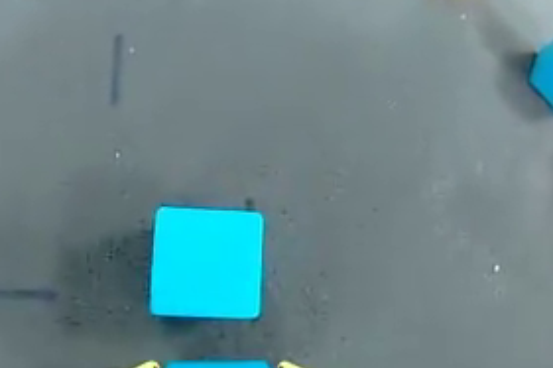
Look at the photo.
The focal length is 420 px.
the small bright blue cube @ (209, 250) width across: 1.2 inches
